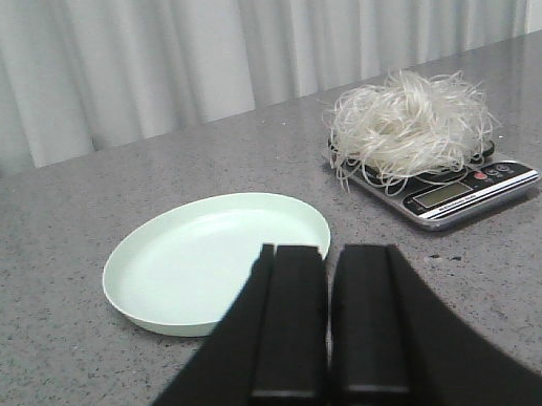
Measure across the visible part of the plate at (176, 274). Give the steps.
Real size ≈ 18.0 cm
Opposite edges: (123, 314), (295, 199)
Apparent size = sqrt((295 - 123)^2 + (314 - 199)^2) = 207 px
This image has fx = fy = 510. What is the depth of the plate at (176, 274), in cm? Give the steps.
Depth = focal length * real size / apparent size = 510 * 18.0 / 207 = 44.3 cm
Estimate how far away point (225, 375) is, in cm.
7.2
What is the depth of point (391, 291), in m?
0.10
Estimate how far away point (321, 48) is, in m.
0.91
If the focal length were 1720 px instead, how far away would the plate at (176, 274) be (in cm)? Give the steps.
Depth = focal length * real size / apparent size = 1720 * 18.0 / 207 = 149.6 cm
